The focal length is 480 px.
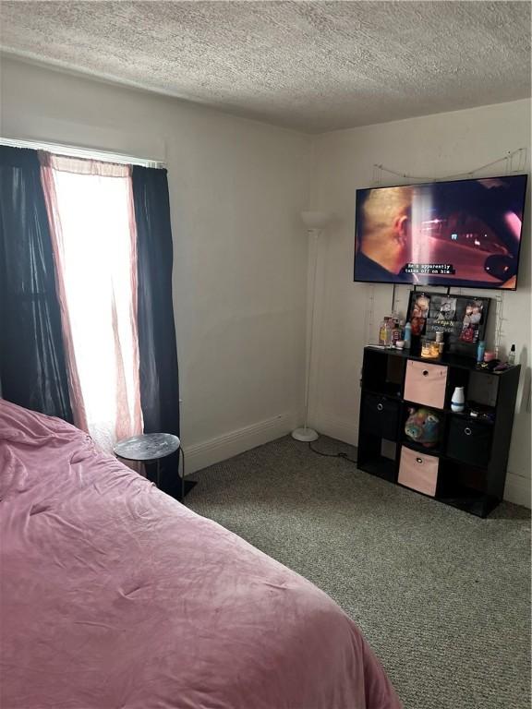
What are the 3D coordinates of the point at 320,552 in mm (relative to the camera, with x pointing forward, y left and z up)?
(2617, -298, -1076)

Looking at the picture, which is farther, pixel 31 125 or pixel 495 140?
pixel 495 140

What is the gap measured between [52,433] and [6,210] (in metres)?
1.09

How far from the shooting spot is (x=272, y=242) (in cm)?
372

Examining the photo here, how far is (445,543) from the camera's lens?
270cm

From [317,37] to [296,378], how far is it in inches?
106

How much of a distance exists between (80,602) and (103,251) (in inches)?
75.1

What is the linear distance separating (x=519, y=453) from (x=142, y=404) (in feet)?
7.92

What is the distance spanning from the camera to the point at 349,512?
2994 mm

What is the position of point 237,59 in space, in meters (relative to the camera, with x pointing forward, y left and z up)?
(2.19, 0.13, 1.34)

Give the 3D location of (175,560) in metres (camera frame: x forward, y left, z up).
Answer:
(1.58, 0.30, -0.67)

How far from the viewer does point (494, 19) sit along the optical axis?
5.74ft

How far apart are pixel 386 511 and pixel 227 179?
96.5 inches

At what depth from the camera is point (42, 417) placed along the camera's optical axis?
7.73 ft

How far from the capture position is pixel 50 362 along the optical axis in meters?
2.52

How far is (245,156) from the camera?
3.43 metres

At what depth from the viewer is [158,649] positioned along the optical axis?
1.24m

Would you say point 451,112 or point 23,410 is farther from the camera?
point 451,112

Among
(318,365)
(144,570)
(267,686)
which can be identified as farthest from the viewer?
(318,365)

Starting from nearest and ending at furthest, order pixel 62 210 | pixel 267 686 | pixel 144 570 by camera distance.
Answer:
pixel 267 686, pixel 144 570, pixel 62 210

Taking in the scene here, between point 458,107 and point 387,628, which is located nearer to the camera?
point 387,628

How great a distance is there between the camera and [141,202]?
280cm

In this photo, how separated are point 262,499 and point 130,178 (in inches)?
83.6
